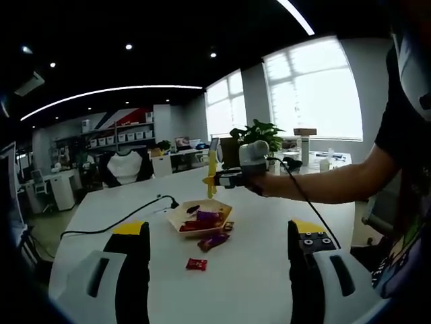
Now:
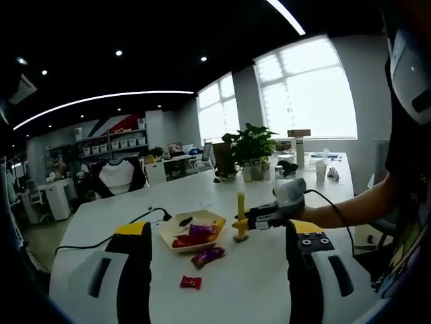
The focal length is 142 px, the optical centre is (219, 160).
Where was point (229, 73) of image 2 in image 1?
[238, 70]
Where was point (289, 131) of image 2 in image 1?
[295, 130]
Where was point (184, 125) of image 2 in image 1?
[192, 120]
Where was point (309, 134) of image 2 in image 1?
[315, 133]
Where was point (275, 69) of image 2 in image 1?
[283, 68]
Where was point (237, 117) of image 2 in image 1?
[245, 113]
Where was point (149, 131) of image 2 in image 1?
[157, 125]
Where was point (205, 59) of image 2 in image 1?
[214, 55]
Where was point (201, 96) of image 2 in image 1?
[209, 91]
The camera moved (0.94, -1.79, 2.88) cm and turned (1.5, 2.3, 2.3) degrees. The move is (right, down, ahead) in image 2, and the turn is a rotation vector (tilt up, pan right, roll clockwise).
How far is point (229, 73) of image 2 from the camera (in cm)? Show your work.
Same point in image 1: (238, 70)
Lens distortion: too large to triangulate
Estimated depth ≈ 285.3 cm
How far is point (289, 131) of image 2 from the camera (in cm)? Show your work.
Same point in image 1: (295, 130)
Lens distortion: too large to triangulate
Estimated depth ≈ 159.9 cm
